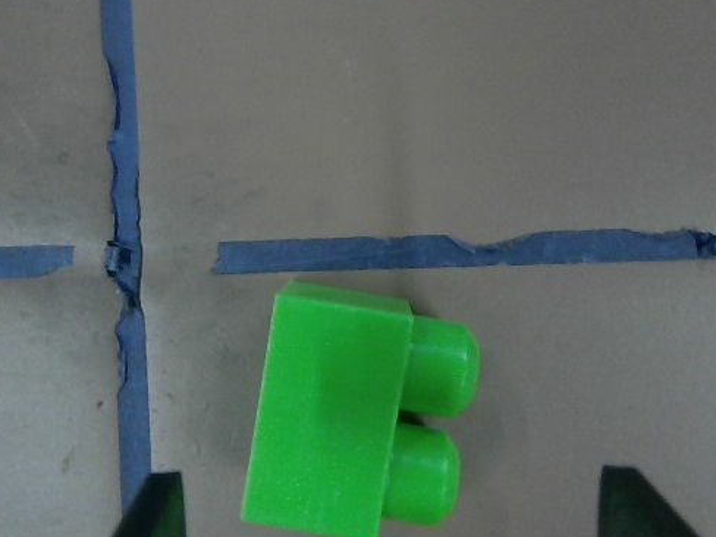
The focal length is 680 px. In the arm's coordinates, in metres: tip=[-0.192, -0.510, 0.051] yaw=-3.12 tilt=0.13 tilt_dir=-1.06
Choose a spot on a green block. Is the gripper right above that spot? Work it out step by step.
Green block: at (352, 360)
Spot straight below the gripper: (388, 461)
Offset right in the picture ≈ -0.008 m
Offset up in the picture ≈ 0.027 m
Picture right, in the arm's axes = (cos(yaw), sin(yaw)) = (cos(-3.12), sin(-3.12)) = (-1.000, -0.022)
Picture up, in the arm's axes = (-sin(yaw), cos(yaw)) = (0.022, -1.000)
Move = offset right × picture right + offset up × picture up = -0.008 × (-1.000, -0.022) + 0.027 × (0.022, -1.000) = (0.009, -0.027) m
New position = tip + move = (-0.192, -0.510) + (0.009, -0.027) = (-0.183, -0.537) m
Distance to move = √(0.009² + (-0.027)²) = 0.028 m
Lined up (within 0.02 m)? 0.028 ≥ 0.02, so no
